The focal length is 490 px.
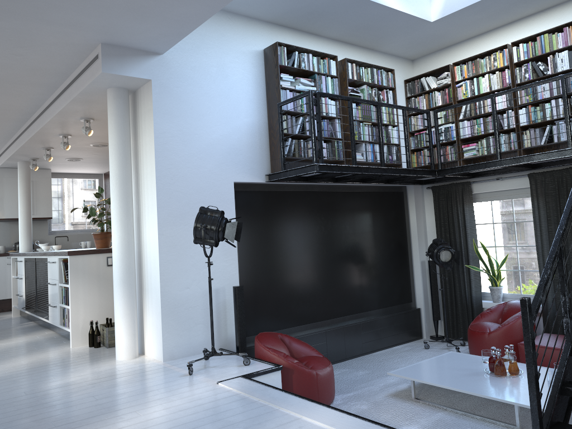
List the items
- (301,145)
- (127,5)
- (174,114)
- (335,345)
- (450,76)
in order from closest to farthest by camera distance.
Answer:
(127,5), (174,114), (301,145), (335,345), (450,76)

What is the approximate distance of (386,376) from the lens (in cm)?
594

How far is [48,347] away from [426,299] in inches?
216

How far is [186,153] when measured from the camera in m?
5.54

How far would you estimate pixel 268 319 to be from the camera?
6132mm

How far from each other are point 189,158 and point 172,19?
5.06ft

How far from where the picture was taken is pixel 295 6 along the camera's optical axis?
606 cm

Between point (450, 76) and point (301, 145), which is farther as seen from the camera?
point (450, 76)

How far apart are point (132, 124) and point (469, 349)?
5136mm

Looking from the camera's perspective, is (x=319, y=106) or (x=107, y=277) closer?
(x=319, y=106)

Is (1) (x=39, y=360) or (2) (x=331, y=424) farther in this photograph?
(1) (x=39, y=360)

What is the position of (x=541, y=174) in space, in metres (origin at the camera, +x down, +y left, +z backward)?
(-0.26, -3.37, -6.52)

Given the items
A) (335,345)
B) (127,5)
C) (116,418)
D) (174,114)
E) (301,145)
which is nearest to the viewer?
(116,418)

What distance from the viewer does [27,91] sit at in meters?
6.47

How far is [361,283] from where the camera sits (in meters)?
7.19

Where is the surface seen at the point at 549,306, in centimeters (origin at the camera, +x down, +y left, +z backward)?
(145, -342, -641)

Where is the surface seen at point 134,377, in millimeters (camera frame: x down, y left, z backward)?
(1704, 1405, -4603)

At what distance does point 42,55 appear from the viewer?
5.31 m

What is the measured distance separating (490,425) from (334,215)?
132 inches

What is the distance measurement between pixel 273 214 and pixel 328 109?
1577mm

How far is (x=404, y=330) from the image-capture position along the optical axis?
7546 mm

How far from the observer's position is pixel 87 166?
10918 millimetres

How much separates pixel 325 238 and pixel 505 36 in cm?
384
